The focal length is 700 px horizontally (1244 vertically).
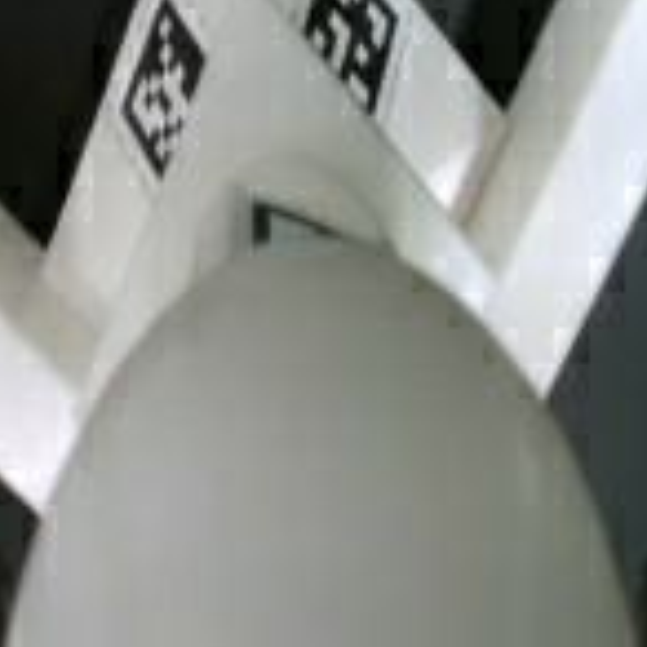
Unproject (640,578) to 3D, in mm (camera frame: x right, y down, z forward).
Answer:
(96, 43, 224)

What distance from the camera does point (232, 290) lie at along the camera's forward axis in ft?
0.225

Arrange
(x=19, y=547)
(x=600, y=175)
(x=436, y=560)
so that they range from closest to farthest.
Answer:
(x=436, y=560), (x=600, y=175), (x=19, y=547)

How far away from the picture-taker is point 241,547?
62 mm

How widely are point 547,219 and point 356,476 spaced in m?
0.113

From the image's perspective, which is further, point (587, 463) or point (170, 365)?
point (587, 463)

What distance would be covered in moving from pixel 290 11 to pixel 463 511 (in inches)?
4.21

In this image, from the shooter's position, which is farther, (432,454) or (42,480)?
(42,480)

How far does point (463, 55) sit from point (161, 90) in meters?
0.078

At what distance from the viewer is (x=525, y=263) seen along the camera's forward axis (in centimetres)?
16.4

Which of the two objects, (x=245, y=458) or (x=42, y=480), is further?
(x=42, y=480)

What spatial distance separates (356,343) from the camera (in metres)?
0.066

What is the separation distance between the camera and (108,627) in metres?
0.062

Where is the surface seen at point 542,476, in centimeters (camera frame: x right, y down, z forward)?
(2.0, 0.8, 6.5)

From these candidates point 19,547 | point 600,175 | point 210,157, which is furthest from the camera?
point 19,547

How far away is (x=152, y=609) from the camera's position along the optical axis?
6.2 centimetres

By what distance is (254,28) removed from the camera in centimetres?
11.5

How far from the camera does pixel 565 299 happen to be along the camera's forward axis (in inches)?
6.58

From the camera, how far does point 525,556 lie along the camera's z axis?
63 millimetres

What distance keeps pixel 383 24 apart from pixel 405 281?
4.13 inches

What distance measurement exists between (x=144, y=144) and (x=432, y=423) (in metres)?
0.117

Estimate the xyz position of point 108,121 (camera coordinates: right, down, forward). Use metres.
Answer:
(-0.053, -0.028, 0.168)

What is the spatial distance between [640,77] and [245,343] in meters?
0.124
